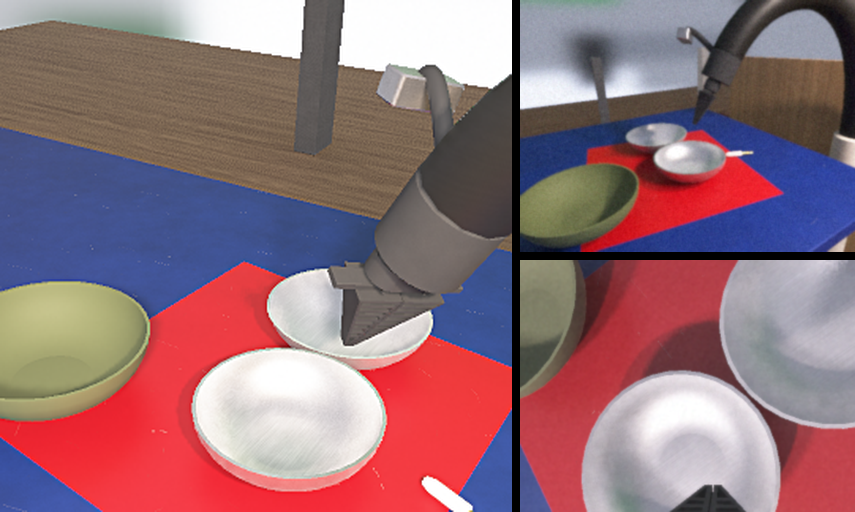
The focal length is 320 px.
Point (x=607, y=499) is how far from the camera? -> ~272 mm
Taking depth into account, what's the distance between point (x=570, y=403) and the bowl at (x=676, y=454)? -> ~121 mm
Quick one: depth of the bowl at (x=676, y=454)? -> ~283 mm
How far is point (x=600, y=396) from where the picture was taken? -> ~322 mm
which one is more distant point (x=736, y=419) or point (x=590, y=264) -> Point (x=590, y=264)
